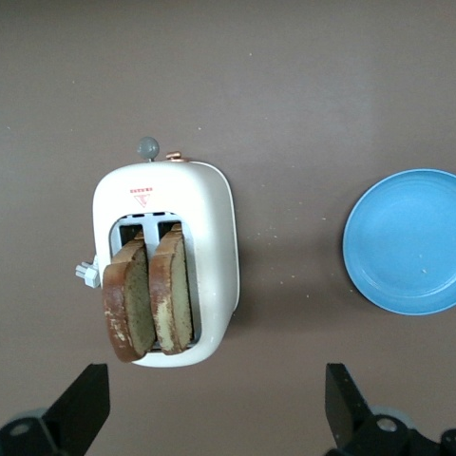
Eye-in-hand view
[request] In a per-half count of items, which half's total, right or left, does the blue plate at [421, 230] add to?
A. left
B. right
[reply] B
[request] If a perception system reported the toaster at [148, 197]'s side relative to the gripper in the camera view with left and right swapped by a bug, which side would it report, left or right?
A. right
B. left
[reply] A
[request] Does moving the toaster at [148, 197] to the image centre require decreasing its x-coordinate?
A. yes
B. no
[reply] B
